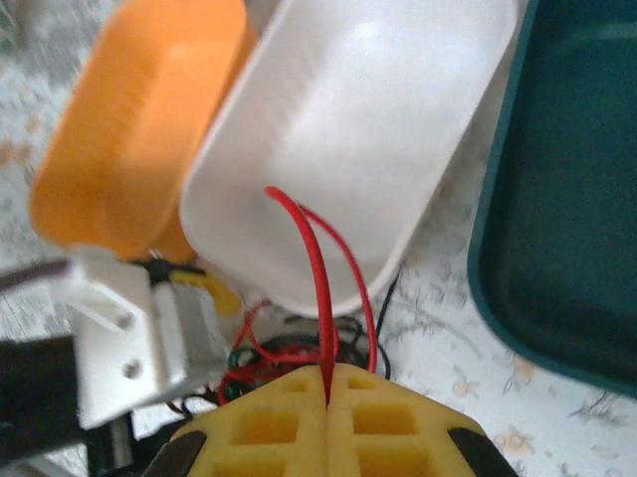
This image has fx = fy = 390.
### The white tray at 348,149 — depth? (in cm) Round it.
31 centimeters

### How far from the camera would you say the spot at pixel 168,31 is? (in cm) Round it.
41 centimeters

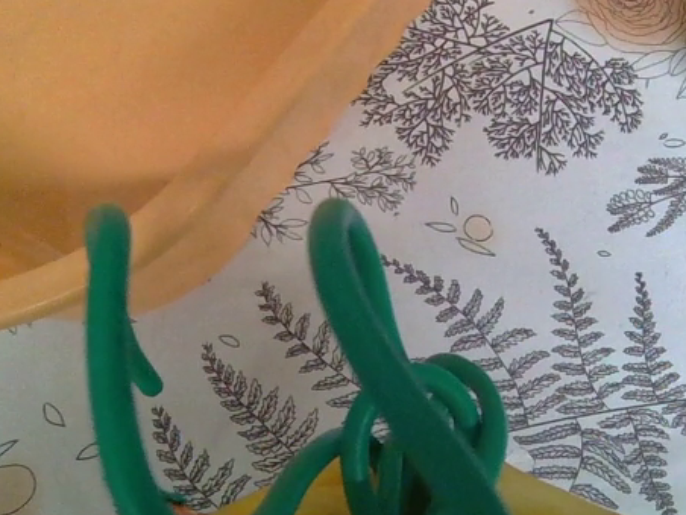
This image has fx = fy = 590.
### The orange tray at 134,49 — depth? (in cm) Round it.
16 centimeters

### How far from the camera would you say the pale tablecloth at 665,277 is? (in cm) Round it.
15 centimeters

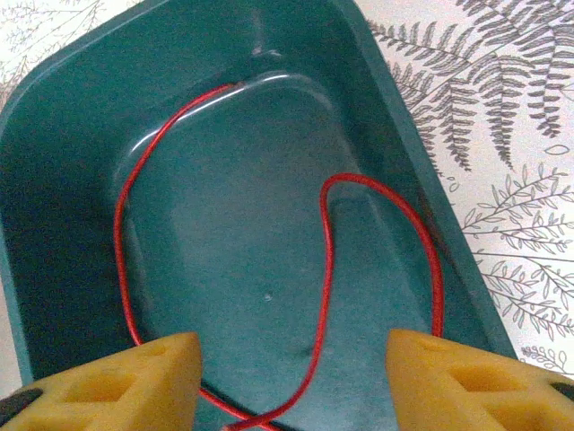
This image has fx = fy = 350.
### The spot at pixel 430,170 — depth? (in cm) Round it.
10 centimeters

### How far from the camera would you say the teal tray at 72,135 is? (in cm) Round it.
17 centimeters

